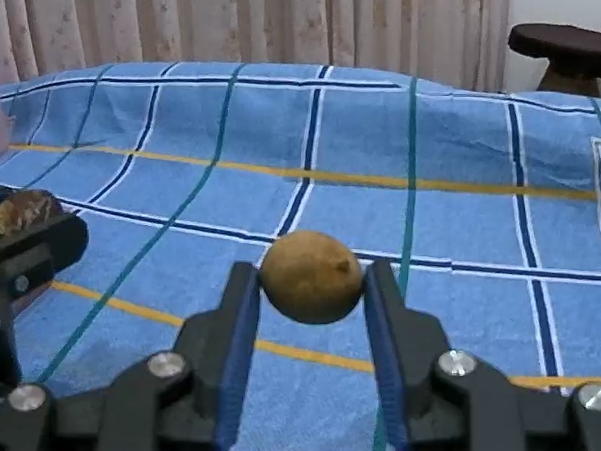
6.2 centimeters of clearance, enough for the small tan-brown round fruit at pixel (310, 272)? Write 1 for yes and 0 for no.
1
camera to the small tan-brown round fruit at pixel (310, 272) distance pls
That's 11.4 centimeters.
